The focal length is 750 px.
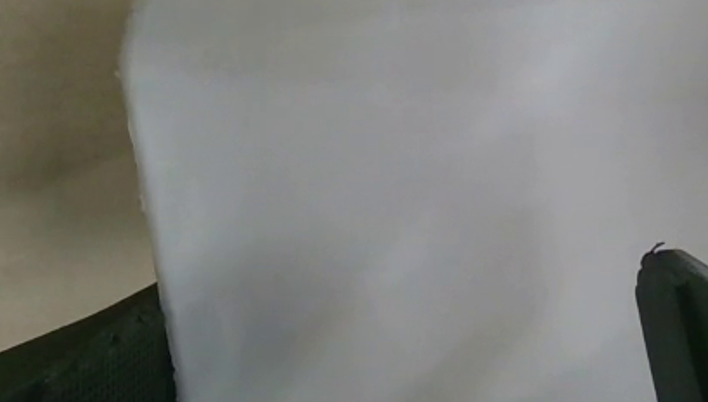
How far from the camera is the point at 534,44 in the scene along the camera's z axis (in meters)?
0.219

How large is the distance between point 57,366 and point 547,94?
17.1 centimetres

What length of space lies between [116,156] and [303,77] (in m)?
0.048

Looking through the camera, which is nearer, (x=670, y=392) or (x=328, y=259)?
(x=670, y=392)

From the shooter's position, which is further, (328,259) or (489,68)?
(489,68)

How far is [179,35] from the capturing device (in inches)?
6.99

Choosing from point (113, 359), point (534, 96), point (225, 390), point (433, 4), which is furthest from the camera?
point (534, 96)

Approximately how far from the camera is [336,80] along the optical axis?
19.8 cm

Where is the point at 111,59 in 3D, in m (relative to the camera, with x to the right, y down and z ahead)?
(-0.052, -0.031, 0.173)

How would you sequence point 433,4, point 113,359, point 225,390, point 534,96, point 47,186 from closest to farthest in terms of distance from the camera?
point 113,359 → point 225,390 → point 47,186 → point 433,4 → point 534,96

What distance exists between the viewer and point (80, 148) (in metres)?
0.179

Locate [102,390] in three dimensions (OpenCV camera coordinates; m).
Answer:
(-0.031, 0.024, 0.104)

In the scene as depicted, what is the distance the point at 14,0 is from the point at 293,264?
0.082m

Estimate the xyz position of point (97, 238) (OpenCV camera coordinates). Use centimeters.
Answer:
(-6.0, 0.8, 19.2)

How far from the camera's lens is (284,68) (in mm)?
191

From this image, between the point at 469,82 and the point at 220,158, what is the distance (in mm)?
77

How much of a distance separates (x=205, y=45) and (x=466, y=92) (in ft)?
0.251

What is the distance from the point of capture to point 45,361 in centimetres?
9.9

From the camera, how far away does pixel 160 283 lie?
128 millimetres

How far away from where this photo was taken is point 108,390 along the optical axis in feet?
0.346

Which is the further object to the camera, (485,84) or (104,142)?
(485,84)

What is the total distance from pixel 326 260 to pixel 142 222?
4.6cm

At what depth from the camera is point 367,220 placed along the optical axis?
0.204 metres
